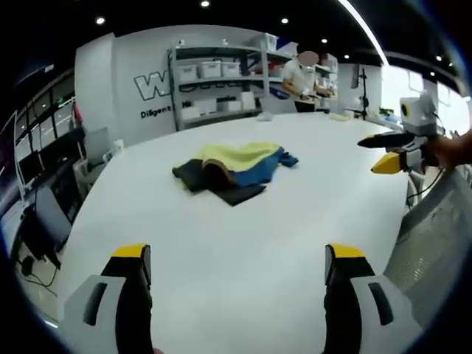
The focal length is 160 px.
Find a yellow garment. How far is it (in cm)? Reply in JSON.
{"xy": [237, 158], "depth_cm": 41.7}
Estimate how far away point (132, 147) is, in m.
0.83
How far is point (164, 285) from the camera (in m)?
0.15
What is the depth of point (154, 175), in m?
0.43
